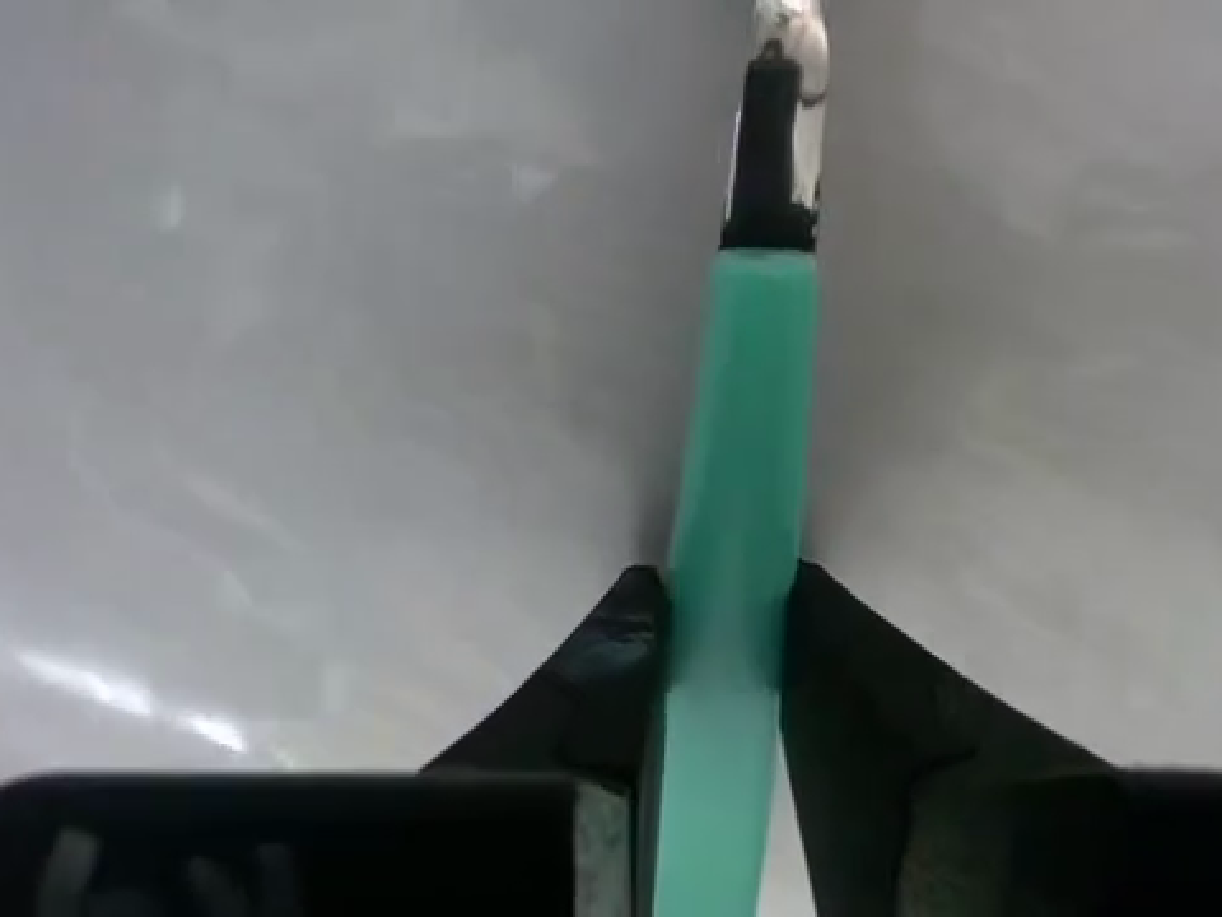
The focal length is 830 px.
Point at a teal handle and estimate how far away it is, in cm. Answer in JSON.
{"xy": [737, 523], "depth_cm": 8.1}
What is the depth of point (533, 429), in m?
0.083
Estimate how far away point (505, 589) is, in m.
0.093
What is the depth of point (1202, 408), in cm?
7.5
